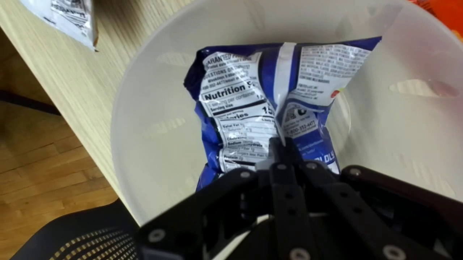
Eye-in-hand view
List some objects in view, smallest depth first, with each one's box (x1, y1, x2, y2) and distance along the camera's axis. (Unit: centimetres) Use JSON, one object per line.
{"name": "white plastic bowl", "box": [111, 0, 463, 224], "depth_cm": 20.1}
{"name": "black chair", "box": [11, 199, 139, 260], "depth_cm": 57.0}

